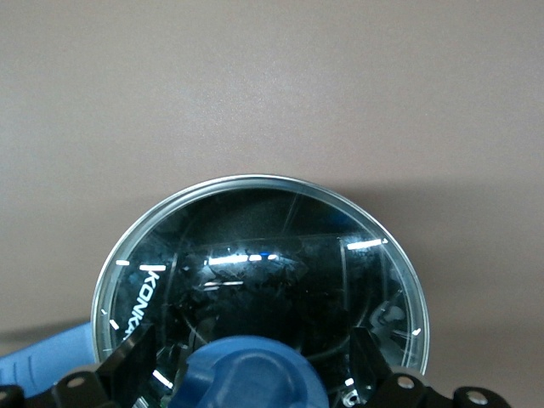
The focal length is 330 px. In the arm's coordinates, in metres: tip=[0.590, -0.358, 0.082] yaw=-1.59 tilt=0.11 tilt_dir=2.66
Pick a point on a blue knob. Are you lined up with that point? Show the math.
Blue knob: at (256, 378)
Spot straight below the gripper: (253, 332)
Offset right in the picture ≈ 0.006 m
Offset up in the picture ≈ 0.006 m, after correcting for the viewing angle (in raw pixels, the point is below the landing spot)
Picture right, in the arm's axes = (cos(yaw), sin(yaw)) = (cos(-1.59), sin(-1.59)) = (-0.019, -1.000)
Picture up, in the arm's axes = (-sin(yaw), cos(yaw)) = (1.000, -0.019)
Move = offset right * picture right + offset up * picture up = 0.006 * (-0.019, -1.000) + 0.006 * (1.000, -0.019) = (0.006, -0.006) m
Goal = tip + move = (0.590, -0.358) + (0.006, -0.006) = (0.596, -0.364) m
Distance to move = sqrt(0.006^2 + (-0.006)^2) = 0.008 m
Lined up (within 0.02 m)? 0.008 < 0.02, so yes
